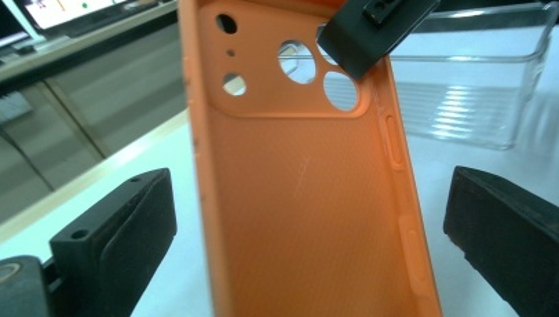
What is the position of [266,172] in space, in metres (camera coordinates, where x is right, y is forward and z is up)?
(-0.003, 0.079, -0.004)

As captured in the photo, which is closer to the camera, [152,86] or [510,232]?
[510,232]

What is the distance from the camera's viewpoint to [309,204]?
0.08m

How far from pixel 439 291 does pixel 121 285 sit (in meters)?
0.16

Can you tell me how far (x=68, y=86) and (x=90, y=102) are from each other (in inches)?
3.95

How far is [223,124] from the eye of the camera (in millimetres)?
78

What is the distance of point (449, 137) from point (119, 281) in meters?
0.26

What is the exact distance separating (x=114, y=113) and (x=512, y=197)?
5.037 feet

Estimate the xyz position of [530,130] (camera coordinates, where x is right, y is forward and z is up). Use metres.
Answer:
(0.196, 0.231, 0.022)

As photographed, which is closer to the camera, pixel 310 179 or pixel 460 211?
pixel 310 179

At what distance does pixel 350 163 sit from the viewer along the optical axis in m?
0.09

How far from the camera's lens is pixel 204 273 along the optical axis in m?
0.21

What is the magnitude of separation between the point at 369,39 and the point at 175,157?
304mm

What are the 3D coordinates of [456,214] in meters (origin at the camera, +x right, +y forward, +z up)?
(0.063, 0.106, -0.020)

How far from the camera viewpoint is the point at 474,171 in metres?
0.10

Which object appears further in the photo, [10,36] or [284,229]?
[10,36]

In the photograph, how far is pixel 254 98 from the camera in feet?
0.27

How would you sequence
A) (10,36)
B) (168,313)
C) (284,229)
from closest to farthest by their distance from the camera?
(284,229) < (168,313) < (10,36)

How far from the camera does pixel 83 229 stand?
0.230 feet

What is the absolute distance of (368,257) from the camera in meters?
0.10

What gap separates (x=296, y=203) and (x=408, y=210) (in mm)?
34

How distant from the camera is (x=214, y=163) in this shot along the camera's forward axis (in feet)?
0.24

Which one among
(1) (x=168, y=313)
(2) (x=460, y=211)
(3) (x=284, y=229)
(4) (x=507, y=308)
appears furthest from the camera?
(1) (x=168, y=313)
